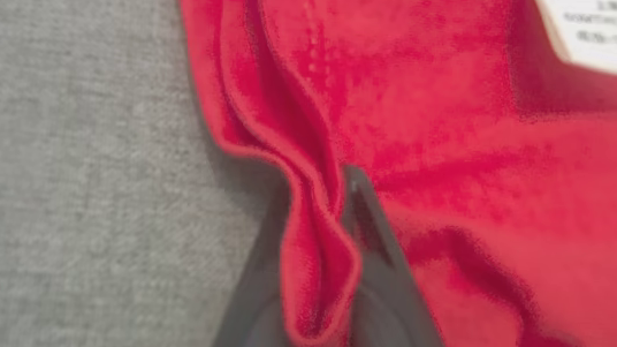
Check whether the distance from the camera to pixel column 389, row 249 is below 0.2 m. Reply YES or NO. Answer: YES
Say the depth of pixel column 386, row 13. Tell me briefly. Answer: About 0.115 m from the camera.
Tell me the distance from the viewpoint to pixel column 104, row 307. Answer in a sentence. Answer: That's 0.085 m.
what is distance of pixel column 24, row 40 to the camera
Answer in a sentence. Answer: Its depth is about 0.100 m.
